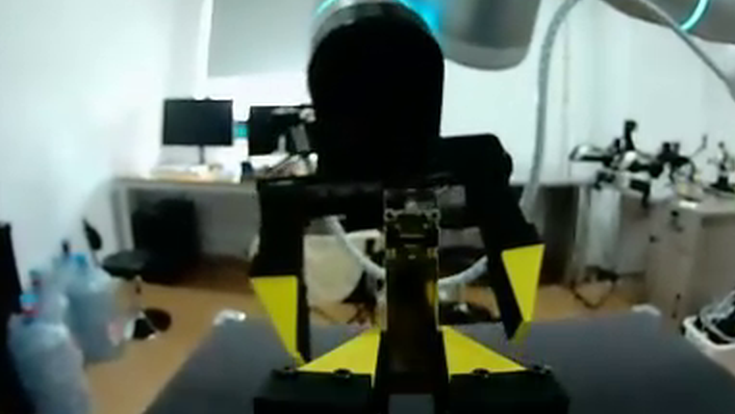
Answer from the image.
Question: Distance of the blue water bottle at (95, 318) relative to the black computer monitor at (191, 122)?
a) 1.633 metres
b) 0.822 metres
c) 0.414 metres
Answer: a

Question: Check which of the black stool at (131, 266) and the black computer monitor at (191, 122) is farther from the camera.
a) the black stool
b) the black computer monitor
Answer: b

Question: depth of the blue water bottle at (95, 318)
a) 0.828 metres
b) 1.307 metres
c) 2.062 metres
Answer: b

